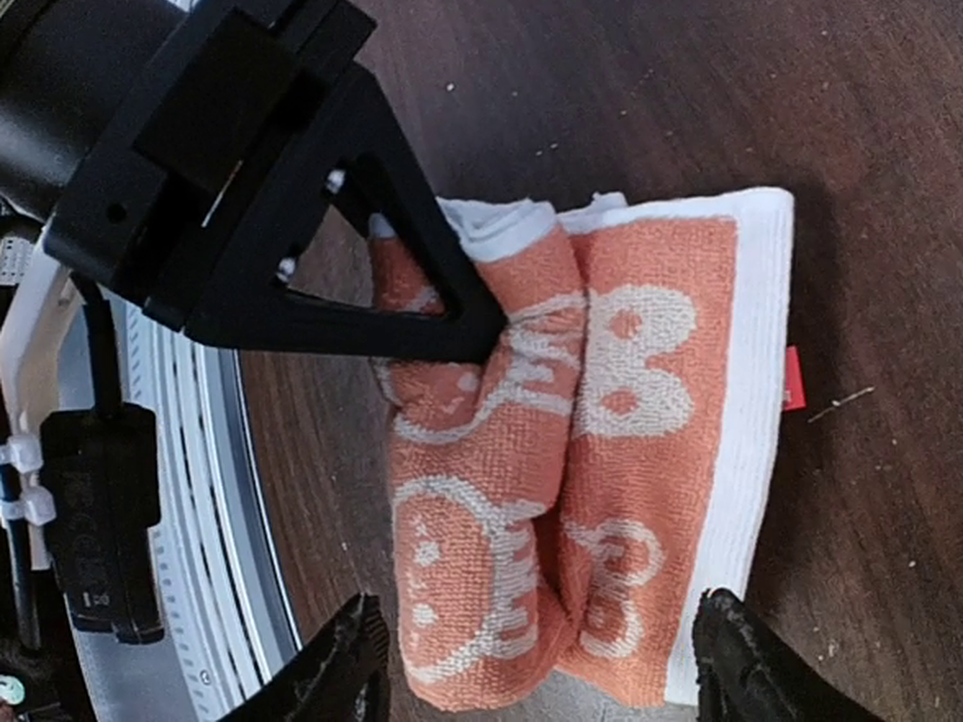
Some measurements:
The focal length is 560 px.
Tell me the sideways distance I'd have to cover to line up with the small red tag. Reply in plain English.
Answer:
For the small red tag: 61 millimeters to the right.
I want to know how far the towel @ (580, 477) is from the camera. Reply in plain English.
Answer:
Approximately 134 millimeters.
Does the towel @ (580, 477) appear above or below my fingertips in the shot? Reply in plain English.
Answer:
The towel @ (580, 477) appears above the fingertips in the shot.
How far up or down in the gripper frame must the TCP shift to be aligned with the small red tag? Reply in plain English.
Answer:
Offset is 21 millimeters up.
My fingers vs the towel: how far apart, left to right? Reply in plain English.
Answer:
10 millimeters to the right, approximately.
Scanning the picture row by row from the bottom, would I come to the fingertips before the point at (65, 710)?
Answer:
No.
